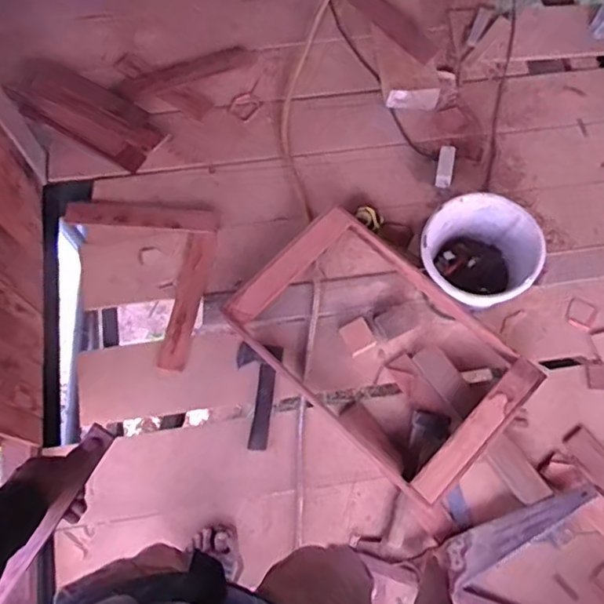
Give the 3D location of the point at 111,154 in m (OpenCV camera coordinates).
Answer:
(-0.563, -0.437, 1.824)

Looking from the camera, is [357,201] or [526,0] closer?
[357,201]

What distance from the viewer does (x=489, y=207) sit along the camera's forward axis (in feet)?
5.118

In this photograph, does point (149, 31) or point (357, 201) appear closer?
point (357, 201)

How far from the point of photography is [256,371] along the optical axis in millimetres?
1603

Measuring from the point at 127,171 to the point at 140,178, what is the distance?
0.162ft

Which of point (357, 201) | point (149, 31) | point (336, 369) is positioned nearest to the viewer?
point (336, 369)

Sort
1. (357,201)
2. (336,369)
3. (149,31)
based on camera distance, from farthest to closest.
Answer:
(149,31)
(357,201)
(336,369)

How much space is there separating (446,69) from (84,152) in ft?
3.780

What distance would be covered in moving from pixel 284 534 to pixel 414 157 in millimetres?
1100

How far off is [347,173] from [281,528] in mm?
990

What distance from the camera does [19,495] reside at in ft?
2.119

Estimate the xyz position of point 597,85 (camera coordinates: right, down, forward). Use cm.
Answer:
(93.2, -68.5, 194.7)

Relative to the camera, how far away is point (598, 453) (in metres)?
1.531

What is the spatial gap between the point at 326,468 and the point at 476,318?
0.548 metres

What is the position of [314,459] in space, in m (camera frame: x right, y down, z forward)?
(0.032, 0.392, 1.536)

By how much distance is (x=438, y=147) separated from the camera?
180.0cm

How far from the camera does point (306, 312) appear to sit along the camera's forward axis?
1638 millimetres

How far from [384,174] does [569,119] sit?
617 mm

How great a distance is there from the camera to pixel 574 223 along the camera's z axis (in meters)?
1.755

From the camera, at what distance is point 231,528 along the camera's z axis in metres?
1.493

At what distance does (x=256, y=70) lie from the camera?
195.1cm
